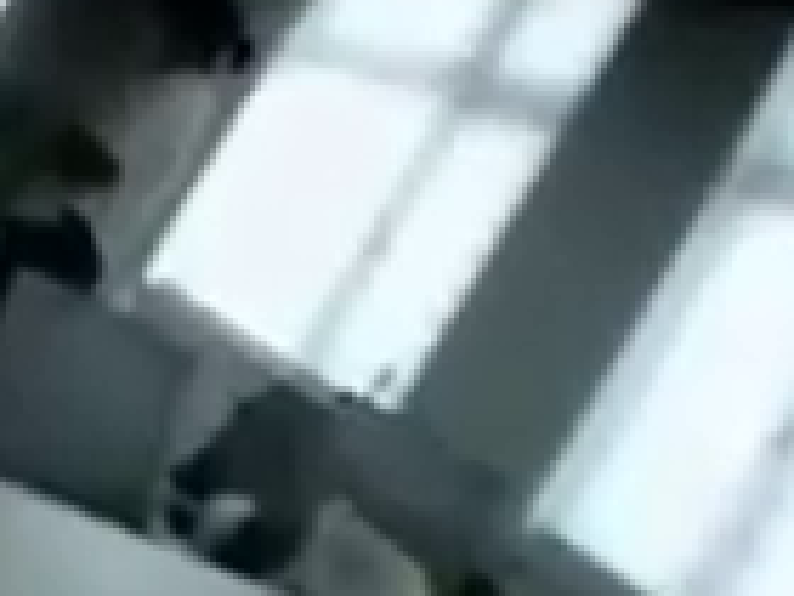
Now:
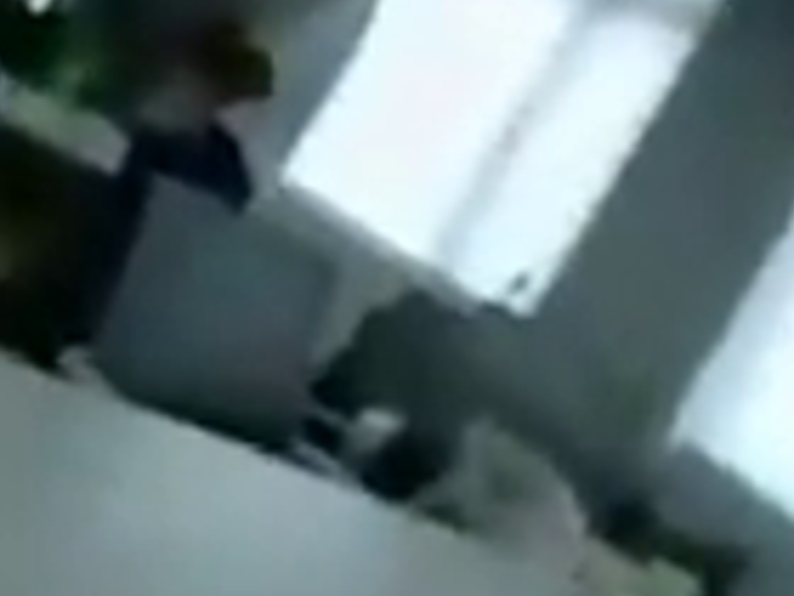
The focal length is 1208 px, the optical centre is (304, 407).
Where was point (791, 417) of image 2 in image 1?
[641, 499]
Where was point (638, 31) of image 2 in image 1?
[500, 131]
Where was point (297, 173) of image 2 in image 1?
[162, 272]
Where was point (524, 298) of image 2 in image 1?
[389, 393]
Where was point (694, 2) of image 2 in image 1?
[555, 102]
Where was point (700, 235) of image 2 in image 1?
[556, 328]
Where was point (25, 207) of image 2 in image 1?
out of view
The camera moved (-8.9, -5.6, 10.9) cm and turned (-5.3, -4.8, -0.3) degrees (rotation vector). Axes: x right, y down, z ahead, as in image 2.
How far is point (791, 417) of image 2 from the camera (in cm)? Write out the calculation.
In image 1: (641, 499)
Lens distortion: too large to triangulate
Depth ≈ 278.4 cm
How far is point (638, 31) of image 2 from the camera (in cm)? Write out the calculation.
In image 1: (500, 131)
Lens distortion: too large to triangulate
Depth ≈ 354.9 cm
